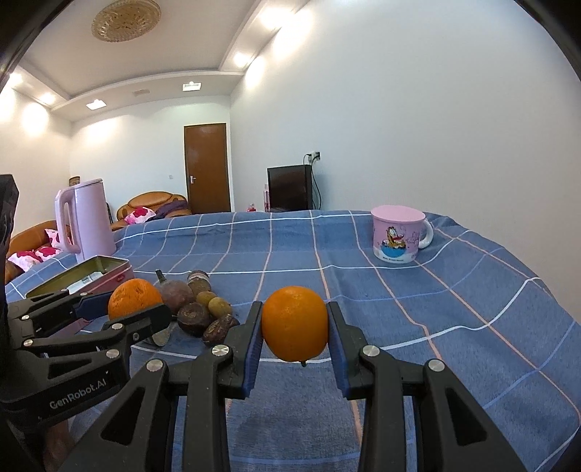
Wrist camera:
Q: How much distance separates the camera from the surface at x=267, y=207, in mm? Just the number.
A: 2520
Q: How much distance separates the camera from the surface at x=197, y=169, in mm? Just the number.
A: 3917
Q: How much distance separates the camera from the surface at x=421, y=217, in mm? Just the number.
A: 332
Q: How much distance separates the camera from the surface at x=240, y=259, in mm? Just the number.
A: 401
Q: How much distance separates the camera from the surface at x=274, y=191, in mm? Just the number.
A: 2171
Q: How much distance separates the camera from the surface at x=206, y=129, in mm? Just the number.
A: 3752
